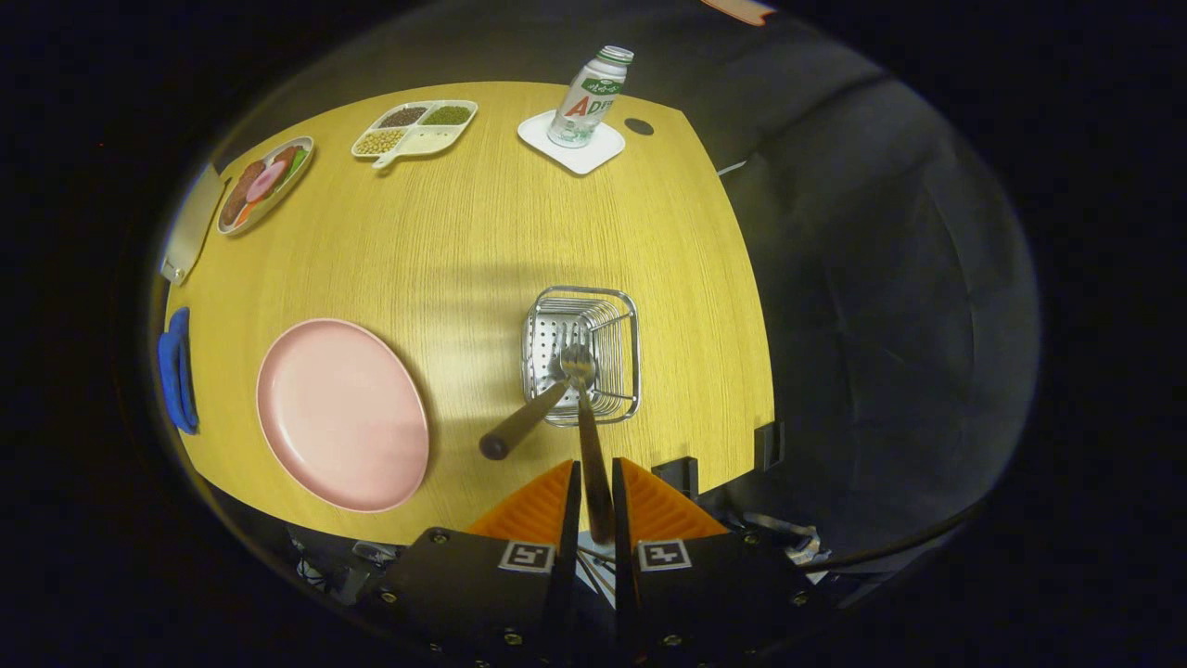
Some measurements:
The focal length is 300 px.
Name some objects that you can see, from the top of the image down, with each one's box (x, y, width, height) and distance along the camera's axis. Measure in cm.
white square plate: [517, 109, 108, 65]; 36.5 cm
metal wire basket: [522, 286, 119, 141]; 28.6 cm

